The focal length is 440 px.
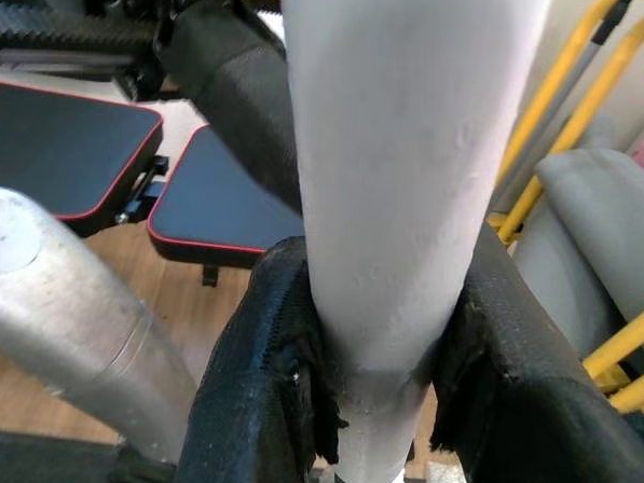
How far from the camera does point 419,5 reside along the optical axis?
4.7 cm

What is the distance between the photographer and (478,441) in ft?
0.206

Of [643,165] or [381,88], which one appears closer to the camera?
[381,88]

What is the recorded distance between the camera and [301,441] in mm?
61

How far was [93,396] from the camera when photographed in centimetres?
34.2

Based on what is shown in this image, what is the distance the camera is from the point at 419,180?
2.07 inches

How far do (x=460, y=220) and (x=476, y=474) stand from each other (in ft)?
0.124

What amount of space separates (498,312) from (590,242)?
3.280 ft

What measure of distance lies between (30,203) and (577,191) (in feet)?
3.262

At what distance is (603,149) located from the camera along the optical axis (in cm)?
101.6

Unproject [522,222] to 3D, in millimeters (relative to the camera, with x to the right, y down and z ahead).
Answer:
(513, -48, 1120)

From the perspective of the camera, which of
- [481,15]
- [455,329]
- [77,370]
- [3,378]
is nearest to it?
[481,15]

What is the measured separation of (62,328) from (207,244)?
0.785ft

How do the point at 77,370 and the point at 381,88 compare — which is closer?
the point at 381,88

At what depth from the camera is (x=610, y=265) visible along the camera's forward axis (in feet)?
2.891

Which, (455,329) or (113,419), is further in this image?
(113,419)

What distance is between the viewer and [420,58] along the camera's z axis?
49 mm

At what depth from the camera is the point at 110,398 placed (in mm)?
350

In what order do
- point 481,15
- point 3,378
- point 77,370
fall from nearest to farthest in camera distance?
point 481,15 < point 77,370 < point 3,378

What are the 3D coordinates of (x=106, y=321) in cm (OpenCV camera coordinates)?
(-16.4, 6.1, 33.3)

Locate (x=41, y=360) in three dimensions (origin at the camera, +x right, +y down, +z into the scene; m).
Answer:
(-0.196, 0.083, 0.306)

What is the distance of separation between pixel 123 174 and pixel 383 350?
54.4 cm

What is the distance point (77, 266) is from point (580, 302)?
955mm
